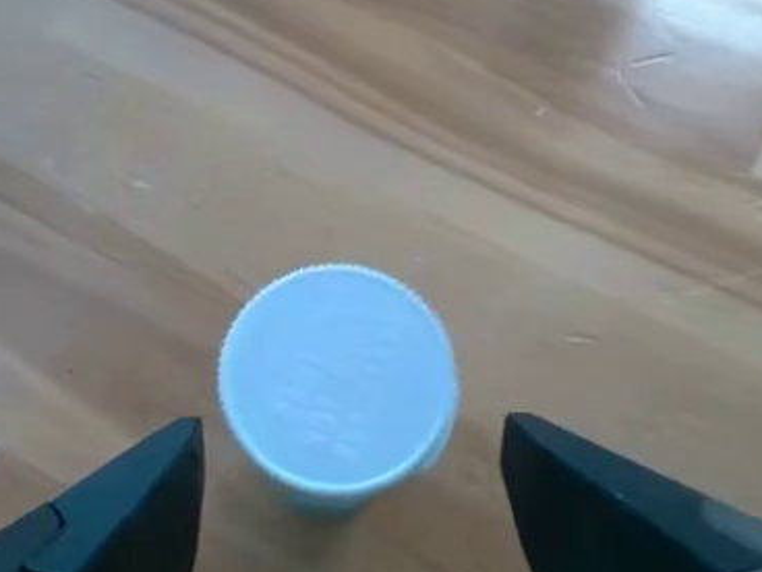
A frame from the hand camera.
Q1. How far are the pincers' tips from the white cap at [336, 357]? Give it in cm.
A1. ~3.9 cm

